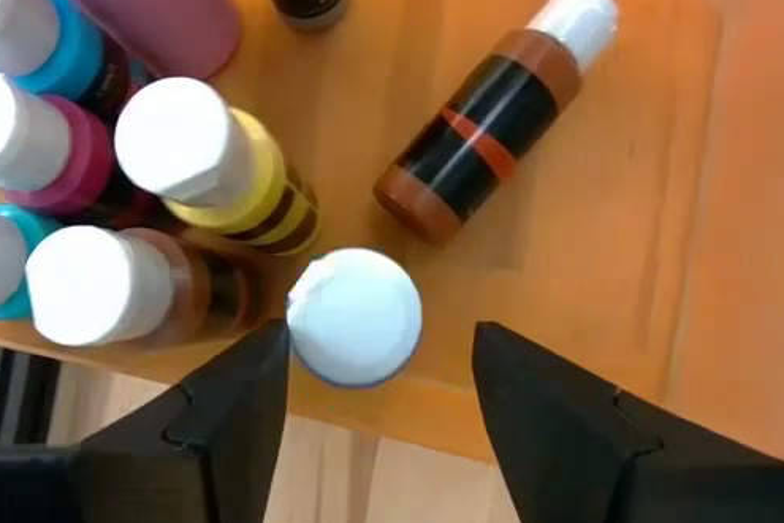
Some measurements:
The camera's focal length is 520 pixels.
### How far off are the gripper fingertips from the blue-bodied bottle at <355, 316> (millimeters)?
14 millimeters

